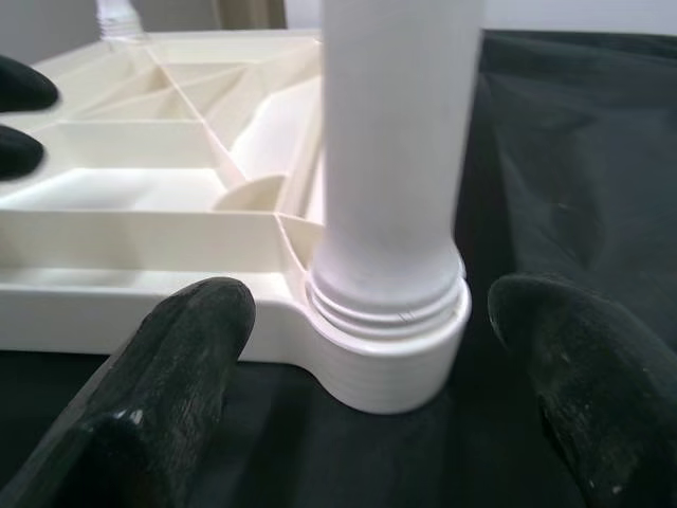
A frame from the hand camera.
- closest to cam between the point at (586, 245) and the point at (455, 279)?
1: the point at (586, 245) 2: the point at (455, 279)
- 2
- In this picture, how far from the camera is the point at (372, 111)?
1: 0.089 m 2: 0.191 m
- 1
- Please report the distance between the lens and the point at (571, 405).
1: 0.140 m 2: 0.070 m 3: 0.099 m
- 2
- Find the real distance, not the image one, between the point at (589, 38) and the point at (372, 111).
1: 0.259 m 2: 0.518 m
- 2
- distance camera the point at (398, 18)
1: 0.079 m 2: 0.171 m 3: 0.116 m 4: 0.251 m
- 1
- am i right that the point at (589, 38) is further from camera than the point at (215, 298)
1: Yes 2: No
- 1
